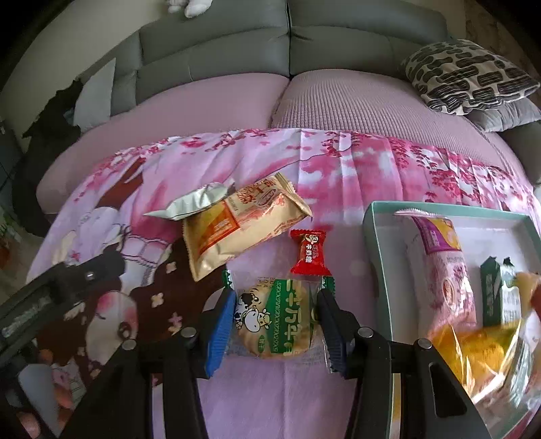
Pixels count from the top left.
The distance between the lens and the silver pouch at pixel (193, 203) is 6.0 inches.
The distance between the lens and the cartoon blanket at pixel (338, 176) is 7.9 inches.
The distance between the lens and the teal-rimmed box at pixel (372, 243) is 5.3 inches.
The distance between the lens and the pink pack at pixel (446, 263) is 3.9 inches.
